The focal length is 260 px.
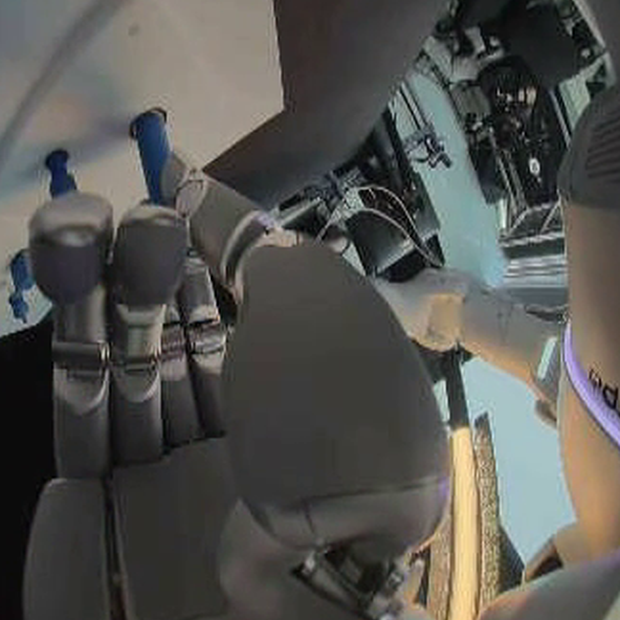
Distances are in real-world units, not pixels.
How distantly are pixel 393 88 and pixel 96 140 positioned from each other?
0.384 metres

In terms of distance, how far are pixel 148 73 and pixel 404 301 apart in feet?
1.523

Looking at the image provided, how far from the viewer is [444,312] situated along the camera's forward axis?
0.470 meters

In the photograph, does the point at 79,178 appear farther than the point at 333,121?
No

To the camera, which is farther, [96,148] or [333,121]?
[333,121]

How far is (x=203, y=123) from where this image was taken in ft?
0.489

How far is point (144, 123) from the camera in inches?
3.72

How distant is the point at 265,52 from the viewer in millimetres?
125

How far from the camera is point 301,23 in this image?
0.120 m

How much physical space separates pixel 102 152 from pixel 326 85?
0.205m

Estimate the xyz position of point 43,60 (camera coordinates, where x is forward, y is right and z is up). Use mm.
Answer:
(37, -85, 68)

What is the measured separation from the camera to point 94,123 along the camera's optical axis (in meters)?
0.077

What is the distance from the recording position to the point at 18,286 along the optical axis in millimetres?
94

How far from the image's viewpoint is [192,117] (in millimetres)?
135

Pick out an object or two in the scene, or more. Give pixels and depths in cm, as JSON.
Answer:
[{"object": "small blue peg", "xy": [152, 148], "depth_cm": 9.5}]

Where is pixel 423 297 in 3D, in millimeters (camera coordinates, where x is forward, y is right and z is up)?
(475, 216, 16)

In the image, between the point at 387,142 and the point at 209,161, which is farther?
the point at 387,142

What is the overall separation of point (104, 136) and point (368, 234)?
136.0 centimetres
